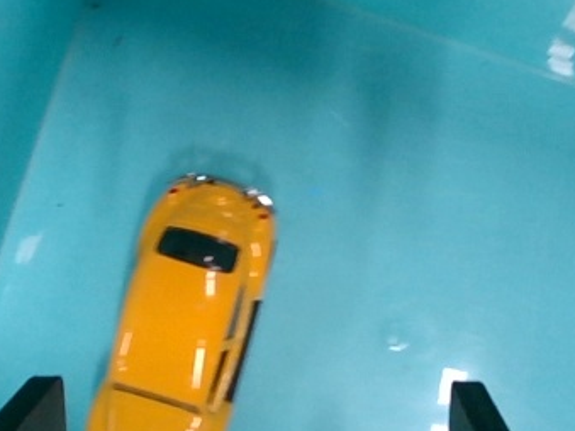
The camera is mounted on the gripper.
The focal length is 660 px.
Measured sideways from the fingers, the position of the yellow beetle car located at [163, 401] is 3.5 cm left.
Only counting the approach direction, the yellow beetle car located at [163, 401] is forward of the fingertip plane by 4.7 cm.
